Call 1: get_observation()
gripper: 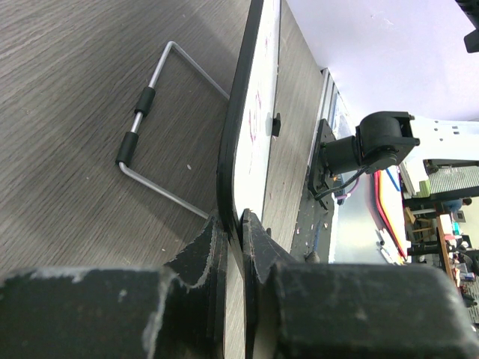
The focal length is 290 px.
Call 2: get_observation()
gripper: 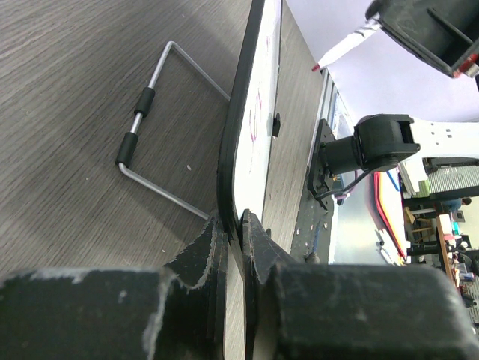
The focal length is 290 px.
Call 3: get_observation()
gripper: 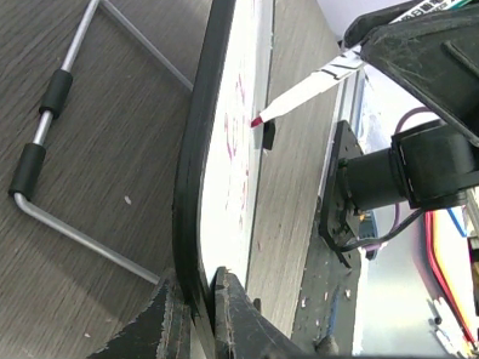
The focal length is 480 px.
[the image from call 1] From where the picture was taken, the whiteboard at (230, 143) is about 4.2 in away.
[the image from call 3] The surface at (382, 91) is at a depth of 32.4 in.
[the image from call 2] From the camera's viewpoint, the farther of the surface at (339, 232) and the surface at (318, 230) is the surface at (339, 232).
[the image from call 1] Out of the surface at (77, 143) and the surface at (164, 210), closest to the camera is the surface at (77, 143).
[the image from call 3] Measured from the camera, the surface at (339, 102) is 25.4 in away.
